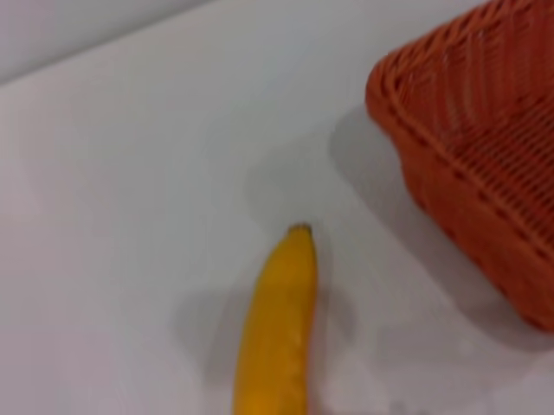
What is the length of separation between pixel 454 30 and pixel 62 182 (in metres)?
0.274

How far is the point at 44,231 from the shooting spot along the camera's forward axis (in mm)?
356

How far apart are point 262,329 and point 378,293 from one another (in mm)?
83

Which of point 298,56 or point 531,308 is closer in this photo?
point 531,308

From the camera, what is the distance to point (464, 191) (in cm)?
25.0

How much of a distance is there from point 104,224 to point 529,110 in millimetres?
297

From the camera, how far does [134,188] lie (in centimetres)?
36.6

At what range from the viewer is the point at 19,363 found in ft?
1.036

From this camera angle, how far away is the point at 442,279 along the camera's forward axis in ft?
1.049

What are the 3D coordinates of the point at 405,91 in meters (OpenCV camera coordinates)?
(0.076, -0.067, 0.298)

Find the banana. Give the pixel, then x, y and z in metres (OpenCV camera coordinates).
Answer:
(279, 320), at (0.004, 0.058, 0.275)

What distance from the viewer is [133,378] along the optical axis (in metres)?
0.306

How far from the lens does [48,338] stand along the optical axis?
32.2 cm

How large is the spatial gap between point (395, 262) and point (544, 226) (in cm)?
9.2

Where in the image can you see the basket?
(485, 181)

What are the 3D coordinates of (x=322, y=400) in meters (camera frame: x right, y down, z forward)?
(0.028, 0.106, 0.293)

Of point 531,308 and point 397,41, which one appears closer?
point 531,308

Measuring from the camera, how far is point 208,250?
1.117 feet
